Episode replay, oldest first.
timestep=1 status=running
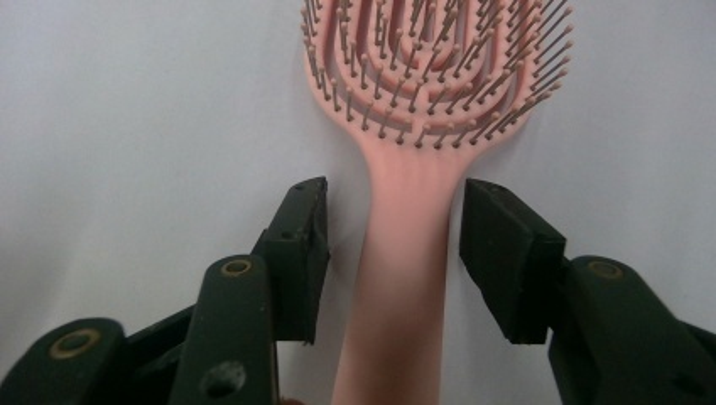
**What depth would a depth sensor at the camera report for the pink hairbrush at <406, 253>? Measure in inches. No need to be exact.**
3 in.

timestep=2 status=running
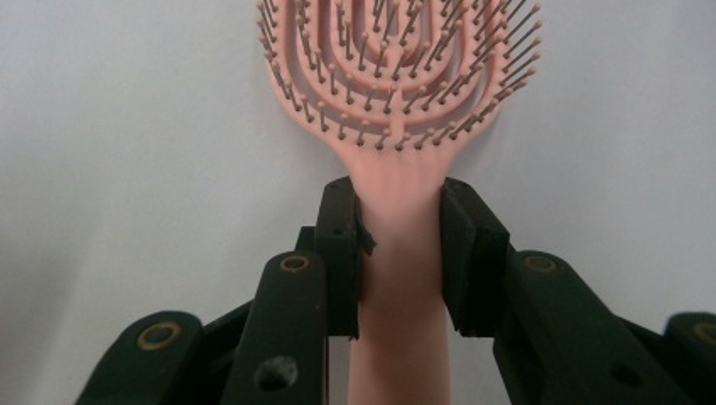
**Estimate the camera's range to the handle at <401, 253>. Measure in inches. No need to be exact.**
3 in.

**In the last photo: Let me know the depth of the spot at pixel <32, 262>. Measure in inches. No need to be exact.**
4 in.

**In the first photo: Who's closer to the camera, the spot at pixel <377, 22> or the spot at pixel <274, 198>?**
The spot at pixel <377, 22>.

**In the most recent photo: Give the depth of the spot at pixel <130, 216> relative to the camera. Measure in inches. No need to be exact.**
4 in.

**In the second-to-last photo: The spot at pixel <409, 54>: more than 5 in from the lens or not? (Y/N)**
N.

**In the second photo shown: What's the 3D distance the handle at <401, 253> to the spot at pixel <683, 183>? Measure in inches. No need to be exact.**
4 in.

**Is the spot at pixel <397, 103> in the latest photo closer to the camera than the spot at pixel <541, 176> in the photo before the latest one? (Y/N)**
Y.

